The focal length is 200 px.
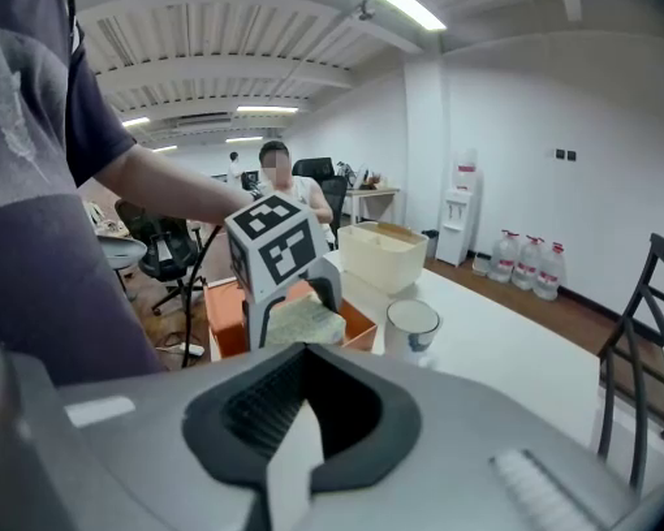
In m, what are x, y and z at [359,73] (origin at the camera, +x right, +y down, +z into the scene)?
(0.678, -3.962, 3.043)

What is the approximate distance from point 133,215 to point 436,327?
217.6 centimetres

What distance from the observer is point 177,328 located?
1474mm

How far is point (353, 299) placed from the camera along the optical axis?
51.5cm

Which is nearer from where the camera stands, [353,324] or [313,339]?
[313,339]

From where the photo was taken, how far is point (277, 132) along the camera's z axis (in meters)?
5.598

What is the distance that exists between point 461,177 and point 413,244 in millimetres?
2582

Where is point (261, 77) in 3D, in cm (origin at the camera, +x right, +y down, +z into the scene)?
(-119.5, -333.9, 247.9)

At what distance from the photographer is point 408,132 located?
271.4cm

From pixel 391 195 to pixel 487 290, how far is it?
2.378 meters

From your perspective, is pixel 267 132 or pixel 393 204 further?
pixel 267 132

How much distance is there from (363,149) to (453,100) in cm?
200.6

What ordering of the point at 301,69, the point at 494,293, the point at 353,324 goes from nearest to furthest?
the point at 353,324 < the point at 494,293 < the point at 301,69

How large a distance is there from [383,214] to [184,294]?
11.980ft

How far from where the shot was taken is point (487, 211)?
227.5 centimetres

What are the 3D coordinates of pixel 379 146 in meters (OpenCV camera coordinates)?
(0.959, -2.289, 3.407)

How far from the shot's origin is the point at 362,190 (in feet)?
10.583

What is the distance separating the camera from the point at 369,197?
4.064 m

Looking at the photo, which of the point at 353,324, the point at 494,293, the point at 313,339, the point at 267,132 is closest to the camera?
the point at 313,339

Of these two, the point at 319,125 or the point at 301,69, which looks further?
the point at 319,125

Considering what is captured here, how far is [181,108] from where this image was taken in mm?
3024

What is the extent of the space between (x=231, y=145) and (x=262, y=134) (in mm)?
1083

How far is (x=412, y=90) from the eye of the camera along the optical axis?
2.346 m
